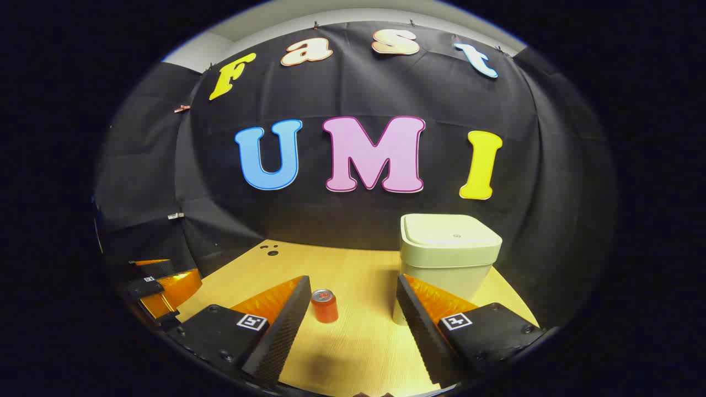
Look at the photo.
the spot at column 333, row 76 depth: 48.3 centimetres
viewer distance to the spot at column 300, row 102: 52.9 centimetres
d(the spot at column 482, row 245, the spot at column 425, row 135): 45.1 centimetres
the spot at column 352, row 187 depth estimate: 64.4 centimetres
